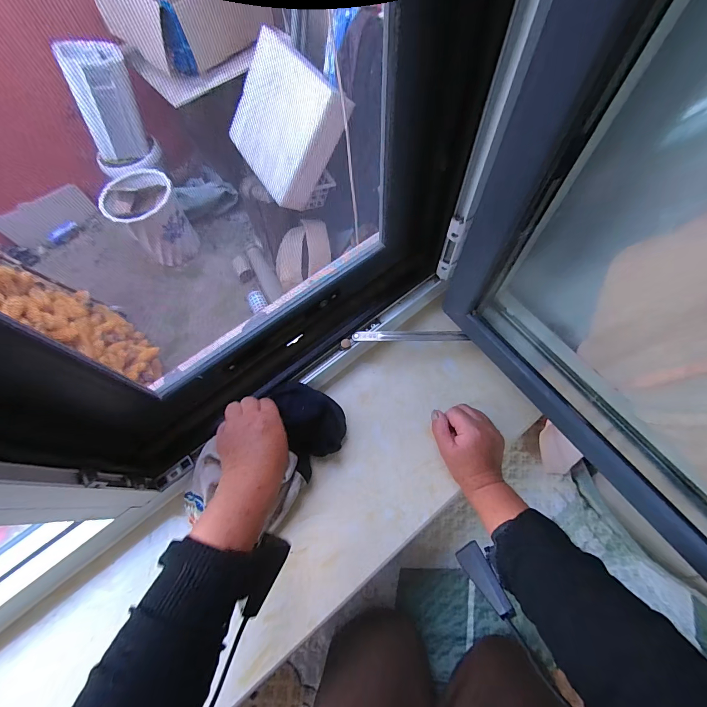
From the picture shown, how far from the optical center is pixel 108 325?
131.8 cm

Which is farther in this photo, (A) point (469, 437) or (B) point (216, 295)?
(B) point (216, 295)

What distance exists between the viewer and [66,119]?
1.963 m

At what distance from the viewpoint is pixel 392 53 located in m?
0.278

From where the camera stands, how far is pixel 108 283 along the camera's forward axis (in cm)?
179.7

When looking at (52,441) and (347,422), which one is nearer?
(52,441)

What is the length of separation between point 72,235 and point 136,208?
59.8 cm

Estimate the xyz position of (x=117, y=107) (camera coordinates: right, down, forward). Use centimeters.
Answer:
(-104.6, -109.0, 148.9)

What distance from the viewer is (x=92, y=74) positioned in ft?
4.494

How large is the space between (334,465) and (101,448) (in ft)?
0.882

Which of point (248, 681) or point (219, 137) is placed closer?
point (248, 681)

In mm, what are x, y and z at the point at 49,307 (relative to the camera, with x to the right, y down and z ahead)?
(-1053, -161, 1164)

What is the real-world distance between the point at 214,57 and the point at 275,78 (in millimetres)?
332

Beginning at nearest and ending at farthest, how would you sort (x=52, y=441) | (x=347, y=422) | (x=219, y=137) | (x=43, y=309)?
(x=52, y=441)
(x=347, y=422)
(x=43, y=309)
(x=219, y=137)

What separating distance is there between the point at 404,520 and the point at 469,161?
1.421 feet

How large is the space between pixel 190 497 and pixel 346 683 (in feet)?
0.998

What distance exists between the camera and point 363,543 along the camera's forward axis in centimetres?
42.3

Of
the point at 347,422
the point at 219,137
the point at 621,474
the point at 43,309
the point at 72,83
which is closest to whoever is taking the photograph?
the point at 621,474

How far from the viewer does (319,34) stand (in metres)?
1.301

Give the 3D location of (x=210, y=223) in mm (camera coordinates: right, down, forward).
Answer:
(-775, -706, 1827)

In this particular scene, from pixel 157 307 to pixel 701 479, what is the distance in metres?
2.034

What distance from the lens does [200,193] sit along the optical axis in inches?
68.01

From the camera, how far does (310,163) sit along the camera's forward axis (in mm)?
1225
